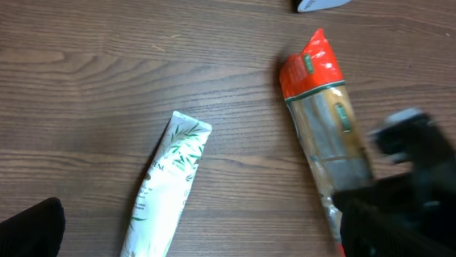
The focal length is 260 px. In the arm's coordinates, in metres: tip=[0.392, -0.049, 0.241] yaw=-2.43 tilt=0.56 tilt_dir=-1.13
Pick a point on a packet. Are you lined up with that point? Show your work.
Packet: pixel (164, 191)
Going straight down, the gripper lands at: (168, 164)
Offset right in the picture: about -0.004 m
Offset up in the picture: about -0.031 m
Picture right, in the arm's axes = (cos(yaw), sin(yaw)) = (cos(-2.43), sin(-2.43)) = (-0.757, -0.653)
Picture up, in the arm's axes = (-sin(yaw), cos(yaw)) = (0.653, -0.757)
Move = offset right * picture right + offset up * picture up = -0.004 * (-0.757, -0.653) + (-0.031) * (0.653, -0.757) = (-0.017, 0.026) m
Target = tip + move = (0.392, -0.049) + (-0.017, 0.026) = (0.375, -0.023) m
Distance to move = sqrt((-0.017)^2 + 0.026^2) = 0.031 m
Lined up (within 0.02 m)? 0.031 >= 0.02, so no
